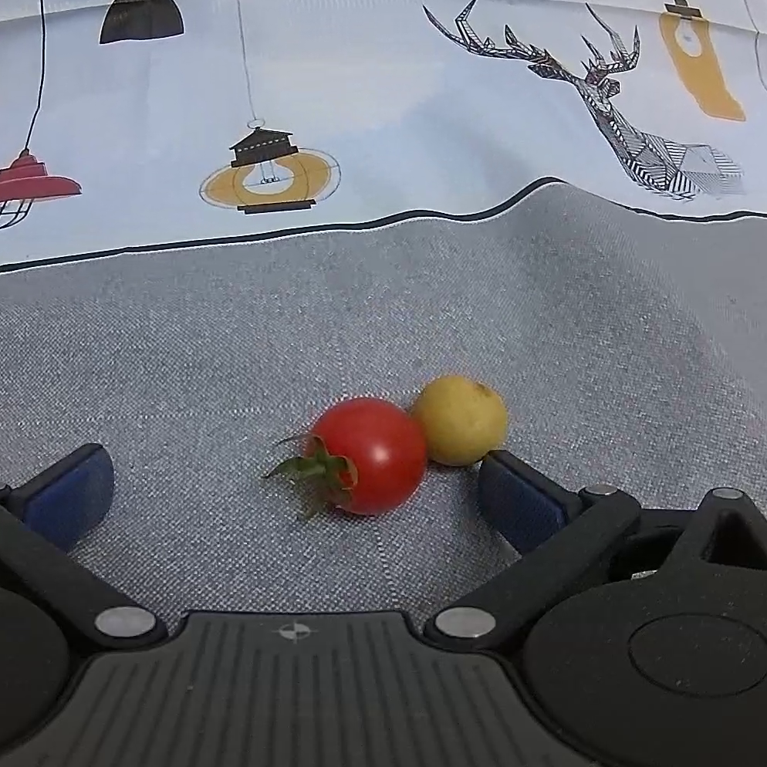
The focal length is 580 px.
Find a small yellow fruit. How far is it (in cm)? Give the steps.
Position in the image: (461, 420)
Edge pixels: (444, 375), (479, 460)
Span in the image = √((479 - 444)² + (460 - 375)²) = 92 px
Physical span ≈ 2.4 cm
Distance from the camera = focal length × physical span / span in the image = 580 × 2.4 / 92 = 15.1 cm
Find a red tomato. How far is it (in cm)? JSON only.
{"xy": [376, 455], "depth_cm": 13.0}
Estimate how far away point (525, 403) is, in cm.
16.0
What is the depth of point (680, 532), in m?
0.074
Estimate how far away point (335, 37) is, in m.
0.346
